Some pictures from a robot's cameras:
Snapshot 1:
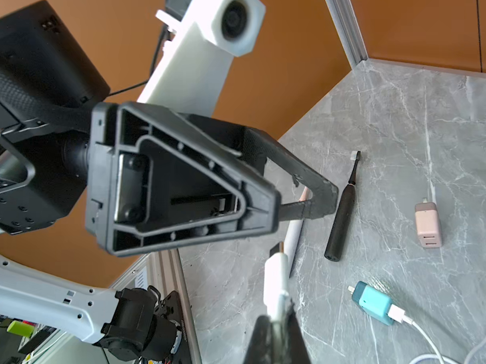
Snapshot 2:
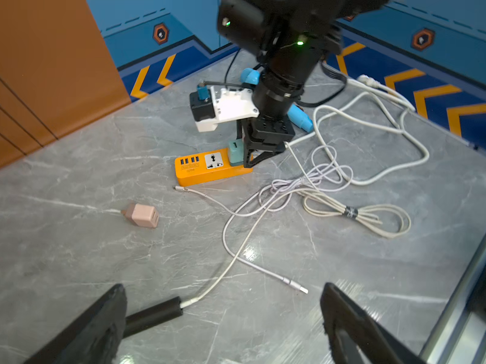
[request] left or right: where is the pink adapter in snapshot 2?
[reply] left
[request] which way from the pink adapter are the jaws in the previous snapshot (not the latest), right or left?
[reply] left
